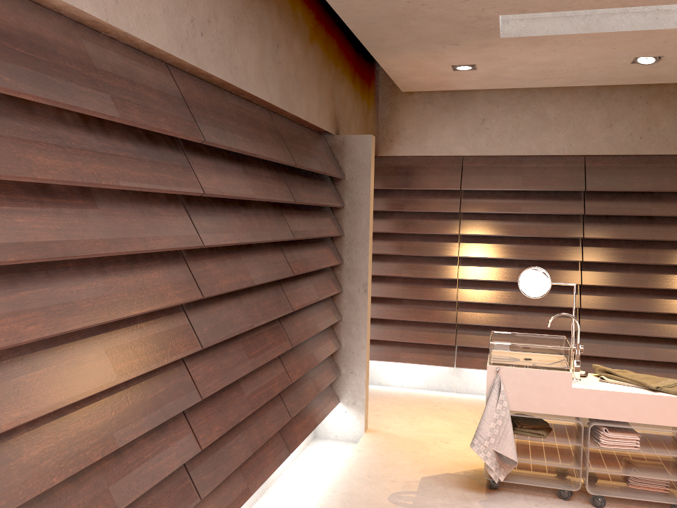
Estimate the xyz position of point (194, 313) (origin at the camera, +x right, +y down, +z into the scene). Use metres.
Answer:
(-0.54, 0.23, 2.33)

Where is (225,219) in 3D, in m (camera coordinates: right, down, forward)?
(-0.46, -0.14, 2.52)

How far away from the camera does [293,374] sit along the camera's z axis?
3.30 m

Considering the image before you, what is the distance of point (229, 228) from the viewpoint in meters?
2.51

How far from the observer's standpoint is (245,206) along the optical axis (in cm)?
278

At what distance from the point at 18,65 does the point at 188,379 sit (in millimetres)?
1235

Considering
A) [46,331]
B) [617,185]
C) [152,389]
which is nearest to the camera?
[46,331]

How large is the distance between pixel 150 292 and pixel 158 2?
959 millimetres

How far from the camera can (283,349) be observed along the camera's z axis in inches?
122

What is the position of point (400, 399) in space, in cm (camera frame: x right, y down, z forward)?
(49, 117, 495)

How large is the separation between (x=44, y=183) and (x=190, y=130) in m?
0.73

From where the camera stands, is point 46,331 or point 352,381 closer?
point 46,331

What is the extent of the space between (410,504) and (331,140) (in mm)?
2301

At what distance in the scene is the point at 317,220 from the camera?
12.2ft

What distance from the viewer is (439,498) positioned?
127 inches

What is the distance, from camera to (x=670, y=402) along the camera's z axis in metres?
3.03

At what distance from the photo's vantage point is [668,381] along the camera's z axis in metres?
3.17

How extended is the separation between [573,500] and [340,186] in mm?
2307

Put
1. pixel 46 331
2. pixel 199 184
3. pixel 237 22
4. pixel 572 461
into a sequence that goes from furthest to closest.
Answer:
pixel 572 461, pixel 237 22, pixel 199 184, pixel 46 331

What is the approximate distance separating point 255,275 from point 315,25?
1711 mm

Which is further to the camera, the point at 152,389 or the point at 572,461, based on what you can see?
the point at 572,461

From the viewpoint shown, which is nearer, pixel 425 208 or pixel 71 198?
pixel 71 198

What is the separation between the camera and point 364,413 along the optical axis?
4.16m
